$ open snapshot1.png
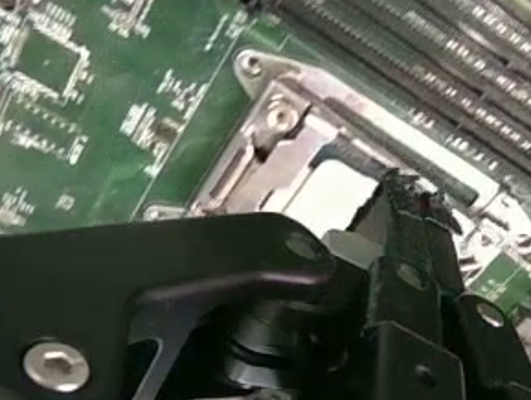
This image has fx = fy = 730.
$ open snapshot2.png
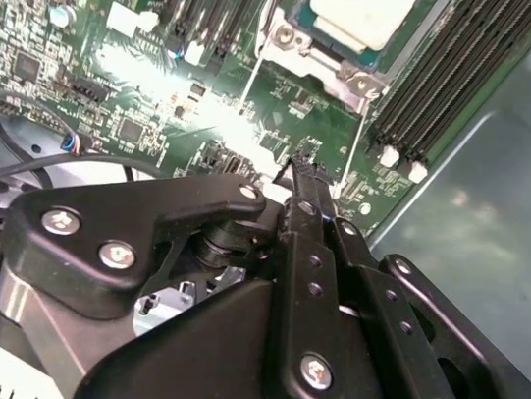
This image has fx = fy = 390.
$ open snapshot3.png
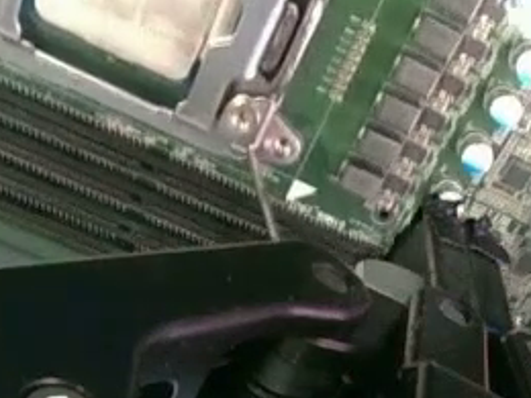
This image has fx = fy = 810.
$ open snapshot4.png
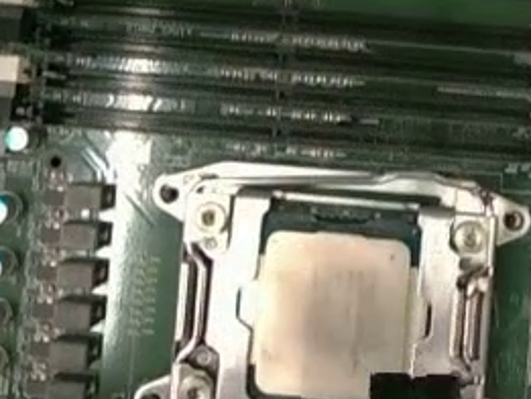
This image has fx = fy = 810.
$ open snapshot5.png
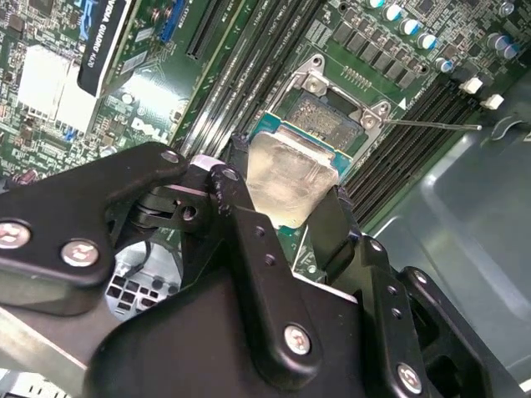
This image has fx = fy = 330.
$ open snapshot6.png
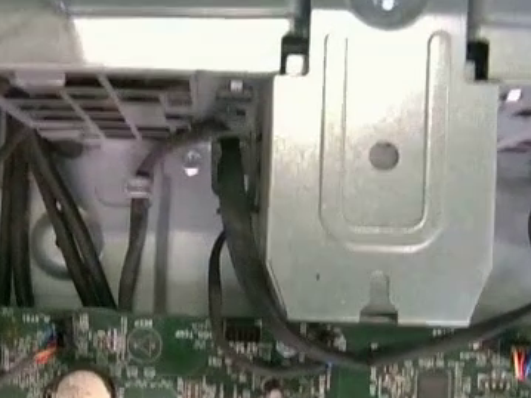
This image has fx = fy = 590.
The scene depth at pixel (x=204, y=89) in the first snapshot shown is 20.1 cm.
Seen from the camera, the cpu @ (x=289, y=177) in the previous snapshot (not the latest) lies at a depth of 14.6 cm.
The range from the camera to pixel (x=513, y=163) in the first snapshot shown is 19.8 cm.
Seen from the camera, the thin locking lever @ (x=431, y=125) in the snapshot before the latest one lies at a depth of 22.8 cm.
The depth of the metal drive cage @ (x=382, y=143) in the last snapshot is 13.1 cm.
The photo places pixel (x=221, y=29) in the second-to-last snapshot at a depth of 19.4 cm.
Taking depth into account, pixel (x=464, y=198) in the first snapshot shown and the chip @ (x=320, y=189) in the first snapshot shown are 4.2 cm apart.
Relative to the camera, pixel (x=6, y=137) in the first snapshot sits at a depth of 21.6 cm.
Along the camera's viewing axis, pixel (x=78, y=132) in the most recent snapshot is 20.0 cm out.
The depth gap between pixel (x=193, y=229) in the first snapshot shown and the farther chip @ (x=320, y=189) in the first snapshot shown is 9.8 cm.
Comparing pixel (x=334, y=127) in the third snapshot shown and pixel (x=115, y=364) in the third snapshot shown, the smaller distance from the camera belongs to pixel (x=115, y=364) in the third snapshot shown.
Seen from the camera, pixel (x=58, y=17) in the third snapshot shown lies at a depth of 20.3 cm.
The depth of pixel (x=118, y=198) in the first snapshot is 22.1 cm.
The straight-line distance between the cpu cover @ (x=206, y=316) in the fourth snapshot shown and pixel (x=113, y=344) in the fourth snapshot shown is 2.8 cm.
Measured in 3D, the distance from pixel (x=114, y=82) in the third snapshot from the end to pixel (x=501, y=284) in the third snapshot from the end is 11.8 cm.
